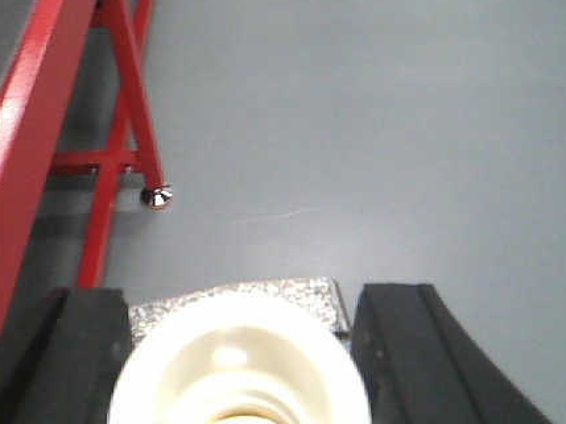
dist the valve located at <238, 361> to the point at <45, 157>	582 mm
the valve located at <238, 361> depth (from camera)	215 mm
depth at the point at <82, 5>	821 mm
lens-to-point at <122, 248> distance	1431 mm
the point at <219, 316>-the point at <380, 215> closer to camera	The point at <219, 316>
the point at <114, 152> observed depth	1442 mm
